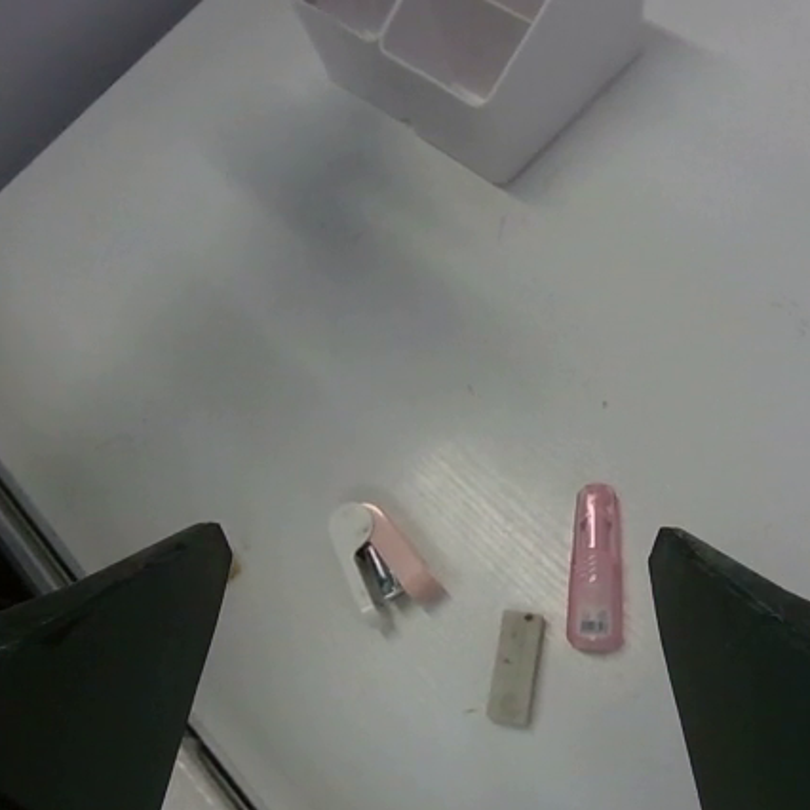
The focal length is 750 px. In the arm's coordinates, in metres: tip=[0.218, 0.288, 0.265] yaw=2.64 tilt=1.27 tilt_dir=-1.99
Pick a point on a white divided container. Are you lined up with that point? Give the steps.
White divided container: pixel (487, 115)
Going straight down, the gripper lands at: (577, 675)
Offset right in the image ≈ -0.026 m
Offset up in the image ≈ 0.298 m
Image right, in the arm's axes = (cos(yaw), sin(yaw)) = (cos(2.64), sin(2.64)) = (-0.877, 0.481)
Image up, in the arm's axes = (-sin(yaw), cos(yaw)) = (-0.481, -0.877)
Move = offset right · image right + offset up · image up = -0.026 · (-0.877, 0.481) + 0.298 · (-0.481, -0.877) = (-0.121, -0.274) m
New position = tip + move = (0.218, 0.288) + (-0.121, -0.274) = (0.097, 0.014) m
Distance to move = √((-0.121)² + (-0.274)²) = 0.300 m
Lined up (within 0.02 m)? 0.300 ≥ 0.02, so no
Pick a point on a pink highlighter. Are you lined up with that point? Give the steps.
Pink highlighter: pixel (596, 569)
Going straight down, the gripper lands at: (577, 675)
Offset right in the image ≈ 0.013 m
Offset up in the image ≈ 0.051 m
Image right, in the arm's axes = (cos(yaw), sin(yaw)) = (cos(2.64), sin(2.64)) = (-0.877, 0.481)
Image up, in the arm's axes = (-sin(yaw), cos(yaw)) = (-0.481, -0.877)
Move = offset right · image right + offset up · image up = 0.013 · (-0.877, 0.481) + 0.051 · (-0.481, -0.877) = (-0.036, -0.038) m
New position = tip + move = (0.218, 0.288) + (-0.036, -0.038) = (0.182, 0.250) m
Distance to move = √((-0.036)² + (-0.038)²) = 0.052 m
Lined up (within 0.02 m)? 0.052 ≥ 0.02, so no
